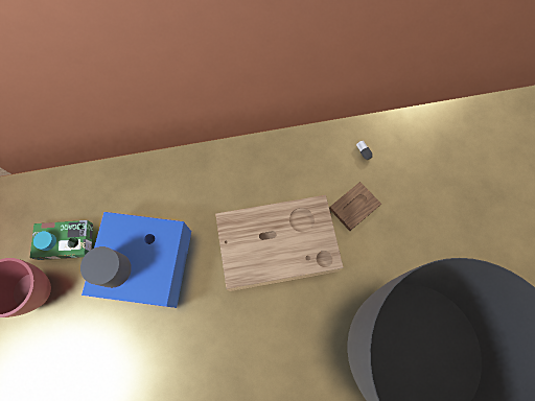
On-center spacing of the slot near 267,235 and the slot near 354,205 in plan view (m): 0.15 m
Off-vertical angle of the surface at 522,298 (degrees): 2°
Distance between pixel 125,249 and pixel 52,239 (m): 0.13 m
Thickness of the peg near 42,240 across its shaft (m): 0.03 m
